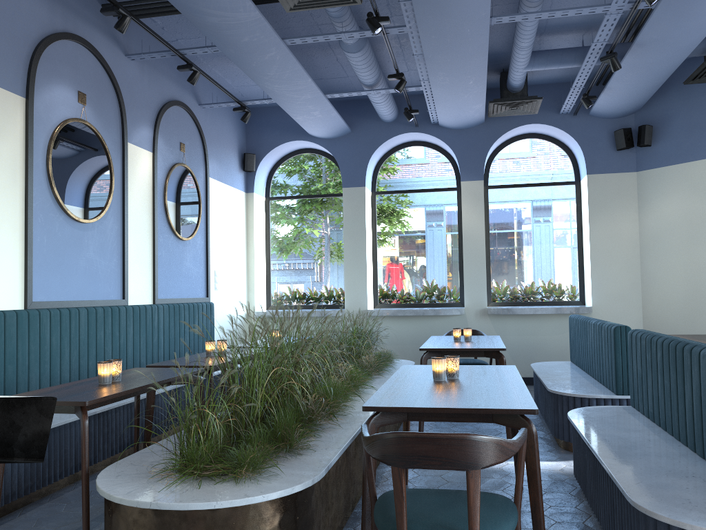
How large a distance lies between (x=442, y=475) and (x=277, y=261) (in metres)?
5.53

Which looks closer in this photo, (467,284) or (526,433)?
(526,433)

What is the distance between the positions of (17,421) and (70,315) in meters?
4.39

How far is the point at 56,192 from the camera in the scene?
4.71 m

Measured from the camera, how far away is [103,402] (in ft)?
10.3

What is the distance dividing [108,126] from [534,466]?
468cm

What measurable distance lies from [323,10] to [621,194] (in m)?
4.44

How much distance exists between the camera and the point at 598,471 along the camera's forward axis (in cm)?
296

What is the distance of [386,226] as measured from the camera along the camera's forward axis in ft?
28.9

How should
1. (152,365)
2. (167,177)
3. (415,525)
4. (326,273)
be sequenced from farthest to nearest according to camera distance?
(326,273), (167,177), (152,365), (415,525)

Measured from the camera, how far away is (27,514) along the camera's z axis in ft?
11.4

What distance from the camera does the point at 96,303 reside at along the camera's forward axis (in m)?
5.17

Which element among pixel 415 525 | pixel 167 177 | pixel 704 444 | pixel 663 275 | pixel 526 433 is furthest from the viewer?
pixel 663 275

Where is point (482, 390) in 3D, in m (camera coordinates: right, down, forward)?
(0.60, 0.58, 2.84)

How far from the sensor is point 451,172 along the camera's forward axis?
8.67 m

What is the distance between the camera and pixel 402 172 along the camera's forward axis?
8.80 metres

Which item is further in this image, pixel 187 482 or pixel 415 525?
pixel 187 482

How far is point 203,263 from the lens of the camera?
23.8 feet

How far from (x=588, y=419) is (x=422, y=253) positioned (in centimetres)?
522

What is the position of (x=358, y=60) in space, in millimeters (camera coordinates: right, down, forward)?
(59, -2041, 6106)

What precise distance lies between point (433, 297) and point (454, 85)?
323cm

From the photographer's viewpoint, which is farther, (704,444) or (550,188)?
(550,188)

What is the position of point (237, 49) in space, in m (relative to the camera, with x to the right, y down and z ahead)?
(-1.02, -1.90, 5.38)
